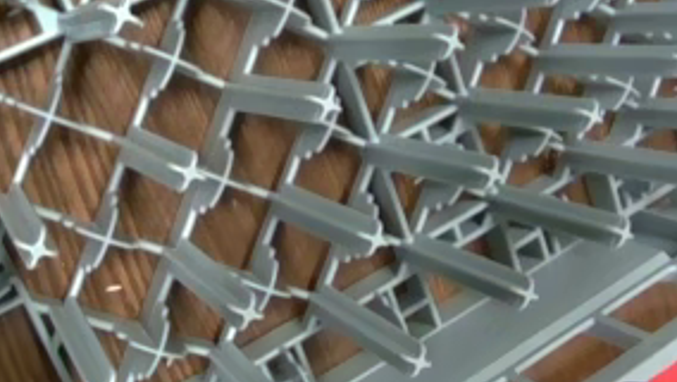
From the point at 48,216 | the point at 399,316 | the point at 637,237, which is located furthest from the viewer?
the point at 637,237

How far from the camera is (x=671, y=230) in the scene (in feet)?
1.404

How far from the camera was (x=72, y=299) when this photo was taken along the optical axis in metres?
0.307

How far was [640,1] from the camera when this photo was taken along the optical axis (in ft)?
1.417

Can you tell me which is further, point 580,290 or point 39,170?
point 580,290

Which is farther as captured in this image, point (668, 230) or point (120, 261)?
point (668, 230)

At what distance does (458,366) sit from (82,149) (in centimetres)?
19.5

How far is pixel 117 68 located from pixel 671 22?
263mm

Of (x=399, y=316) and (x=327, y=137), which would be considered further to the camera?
(x=399, y=316)

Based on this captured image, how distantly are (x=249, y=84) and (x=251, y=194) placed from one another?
0.193 feet

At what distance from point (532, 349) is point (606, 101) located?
0.133m

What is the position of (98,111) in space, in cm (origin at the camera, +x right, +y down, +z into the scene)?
(-9.8, -3.3, 30.6)

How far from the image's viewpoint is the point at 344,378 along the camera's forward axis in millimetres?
378

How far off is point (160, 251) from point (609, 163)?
219mm

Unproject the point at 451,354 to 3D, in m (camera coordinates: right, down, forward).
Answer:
(0.051, 0.076, 0.377)

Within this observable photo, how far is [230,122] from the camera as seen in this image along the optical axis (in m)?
0.323

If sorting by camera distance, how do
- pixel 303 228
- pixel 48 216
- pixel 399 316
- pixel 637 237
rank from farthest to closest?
1. pixel 637 237
2. pixel 399 316
3. pixel 303 228
4. pixel 48 216

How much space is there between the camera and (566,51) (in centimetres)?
38.5

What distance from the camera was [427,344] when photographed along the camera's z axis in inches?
15.30

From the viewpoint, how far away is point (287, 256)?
1.180ft

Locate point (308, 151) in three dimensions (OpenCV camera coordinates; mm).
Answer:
(-14, -18, 345)

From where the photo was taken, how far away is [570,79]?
410 millimetres

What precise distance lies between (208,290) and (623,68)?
21.0 cm
